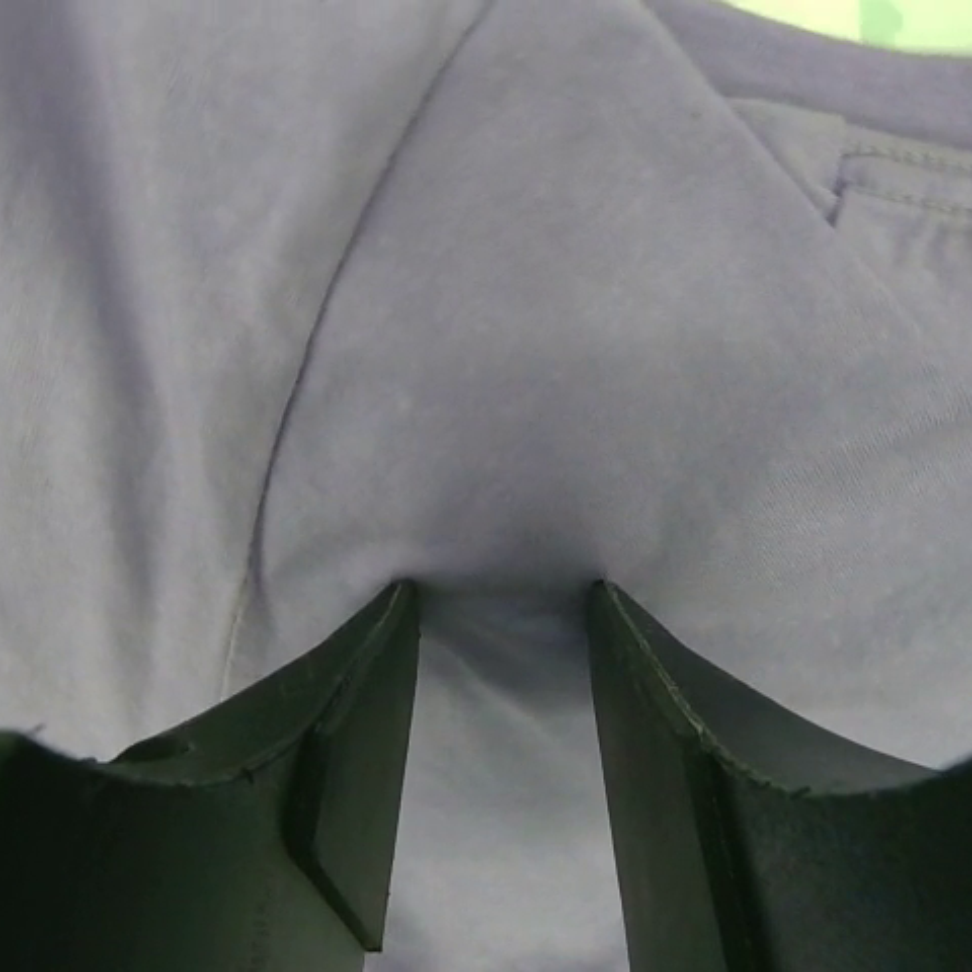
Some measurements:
(1) Current distance from fingertips to the cloth at (612, 304)? (in centimetres) A rough figure will do.
Solution: 6
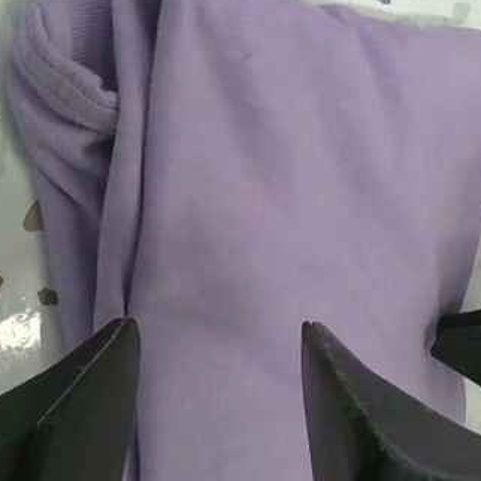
(2) Current distance from fingertips to the purple shirt at (271, 171)? (in centimetres) A rough figure will do.
Solution: 7
